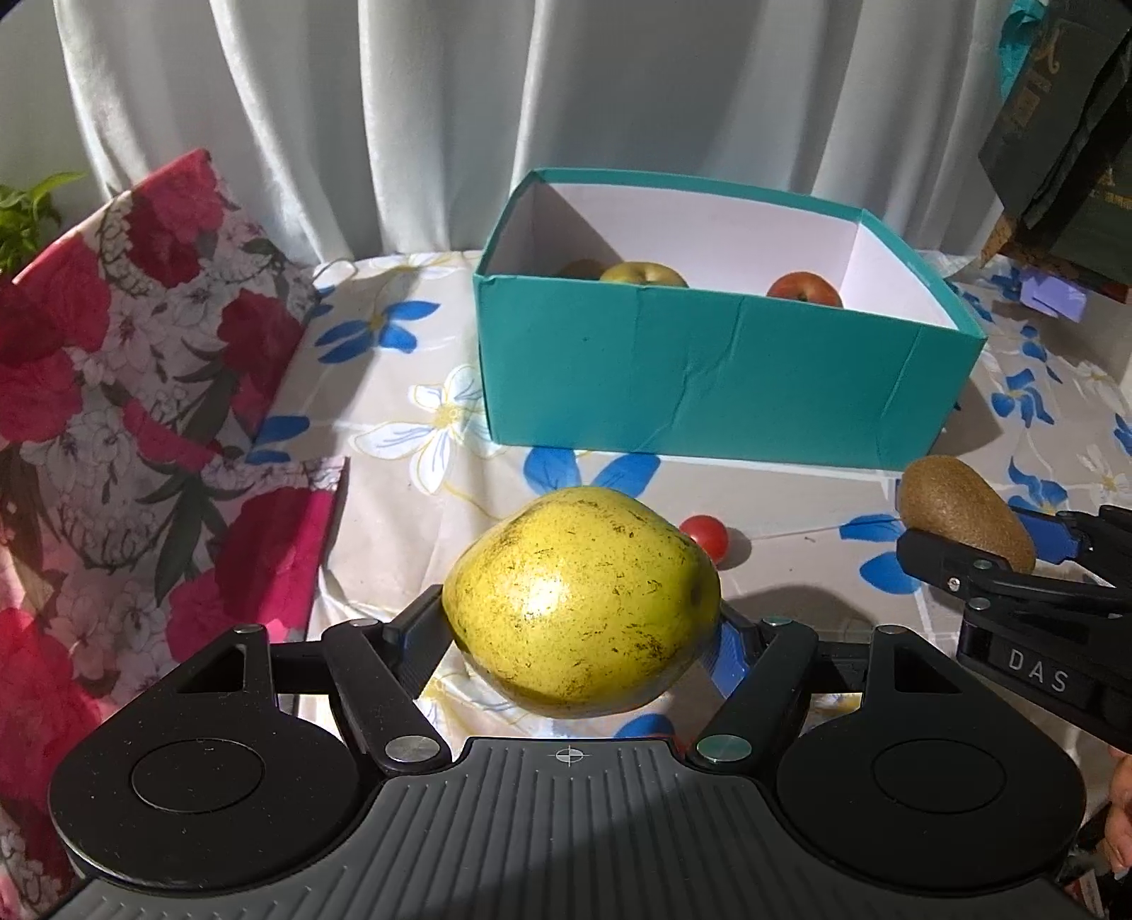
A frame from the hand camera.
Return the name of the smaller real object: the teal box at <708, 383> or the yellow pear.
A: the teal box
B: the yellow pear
B
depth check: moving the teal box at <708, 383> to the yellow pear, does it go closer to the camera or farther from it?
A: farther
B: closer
B
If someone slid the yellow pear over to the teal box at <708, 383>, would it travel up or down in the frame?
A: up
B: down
A
